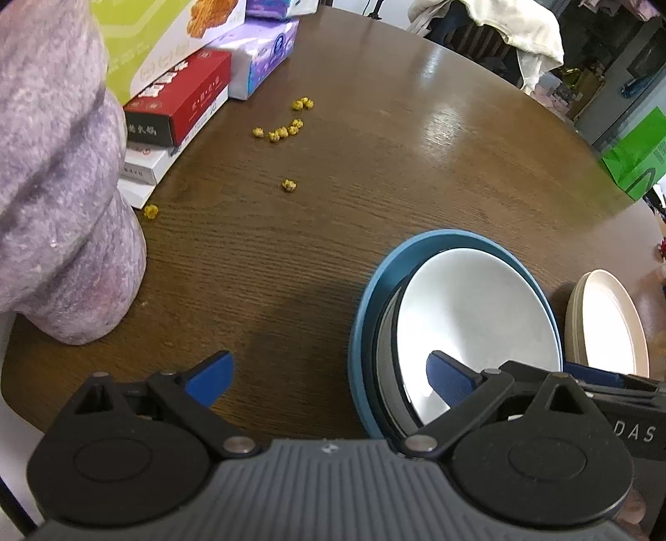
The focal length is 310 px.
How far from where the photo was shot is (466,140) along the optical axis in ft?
1.160

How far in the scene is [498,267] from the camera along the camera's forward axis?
0.165 metres

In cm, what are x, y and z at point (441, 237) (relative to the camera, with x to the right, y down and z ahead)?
(6.3, -2.3, 17.4)

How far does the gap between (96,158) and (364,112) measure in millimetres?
300

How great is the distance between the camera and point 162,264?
0.198 m

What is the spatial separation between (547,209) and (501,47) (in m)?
1.200

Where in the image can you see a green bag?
[637, 153]

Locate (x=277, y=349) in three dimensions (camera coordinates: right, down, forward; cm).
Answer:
(-3.6, 4.7, 19.8)

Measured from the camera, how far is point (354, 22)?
1.496 feet

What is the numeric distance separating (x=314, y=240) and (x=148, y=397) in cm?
17.5

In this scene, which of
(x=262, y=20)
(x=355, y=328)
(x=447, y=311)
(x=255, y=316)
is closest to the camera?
(x=355, y=328)

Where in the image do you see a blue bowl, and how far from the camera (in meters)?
[362,308], 0.144 meters

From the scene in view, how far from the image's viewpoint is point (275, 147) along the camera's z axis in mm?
265

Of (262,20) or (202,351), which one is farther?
(262,20)

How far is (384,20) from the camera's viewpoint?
123.7 centimetres

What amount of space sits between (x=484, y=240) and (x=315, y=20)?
0.522m

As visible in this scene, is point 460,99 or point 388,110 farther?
point 460,99

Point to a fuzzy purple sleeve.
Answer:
(62, 207)

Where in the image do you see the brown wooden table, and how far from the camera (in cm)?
[374, 145], 29.7 cm

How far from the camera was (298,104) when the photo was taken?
0.942 ft

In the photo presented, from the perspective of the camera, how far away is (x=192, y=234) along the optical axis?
0.699ft
